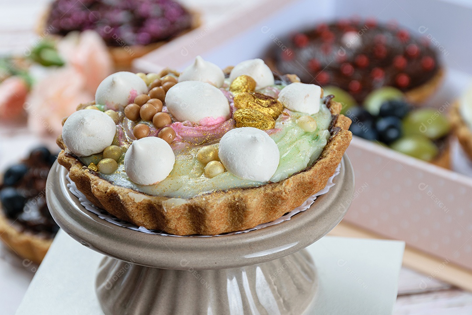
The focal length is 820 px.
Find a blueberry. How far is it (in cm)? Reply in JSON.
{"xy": [394, 108], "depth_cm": 40.0}
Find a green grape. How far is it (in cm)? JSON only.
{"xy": [416, 147], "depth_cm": 38.0}
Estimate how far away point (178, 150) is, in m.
0.198
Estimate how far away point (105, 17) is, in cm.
49.9
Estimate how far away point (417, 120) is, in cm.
39.9
